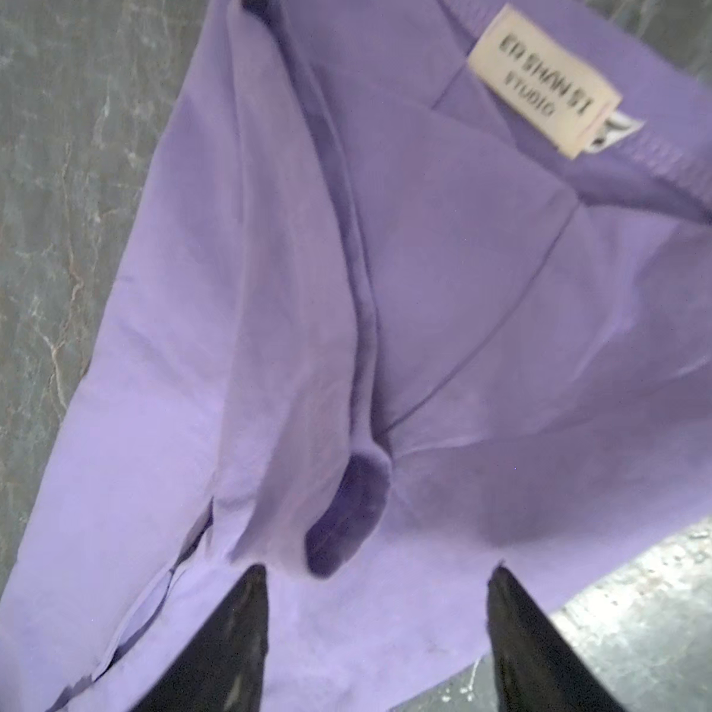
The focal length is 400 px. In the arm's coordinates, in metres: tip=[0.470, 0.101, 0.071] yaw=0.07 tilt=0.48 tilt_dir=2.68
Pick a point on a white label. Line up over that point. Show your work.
White label: pixel (544, 87)
Spot straight below the gripper: (434, 477)
Gap right in the picture ≈ 0.027 m
Gap up in the picture ≈ 0.111 m
Picture right, in the arm's axes = (cos(yaw), sin(yaw)) = (cos(0.07), sin(0.07)) = (0.998, 0.070)
Picture up, in the arm's axes = (-sin(yaw), cos(yaw)) = (-0.070, 0.998)
Move = gap right × picture right + gap up × picture up = 0.027 × (0.998, 0.070) + 0.111 × (-0.070, 0.998) = (0.019, 0.113) m
Target = tip + move = (0.470, 0.101) + (0.019, 0.113) = (0.489, 0.214) m
Length of the move = √(0.019² + 0.113²) = 0.115 m
Lined up before the move (within 0.02 m)? 0.115 ≥ 0.02, so no
